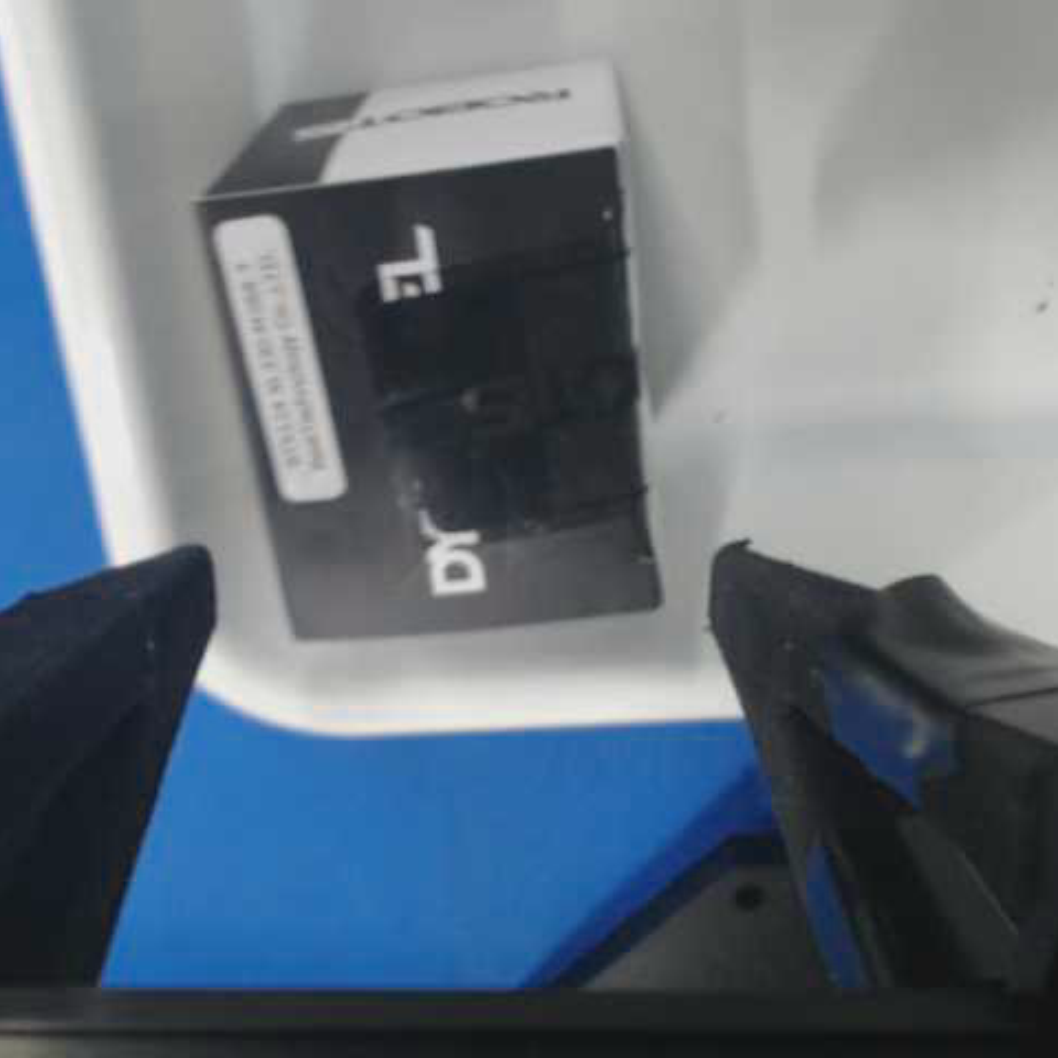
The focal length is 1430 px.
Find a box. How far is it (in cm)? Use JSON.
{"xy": [455, 364], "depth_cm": 16.1}
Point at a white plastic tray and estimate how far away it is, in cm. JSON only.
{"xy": [895, 265], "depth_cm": 21.1}
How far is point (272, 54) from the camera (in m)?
0.201
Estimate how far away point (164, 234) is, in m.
0.200
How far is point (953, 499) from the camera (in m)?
0.227
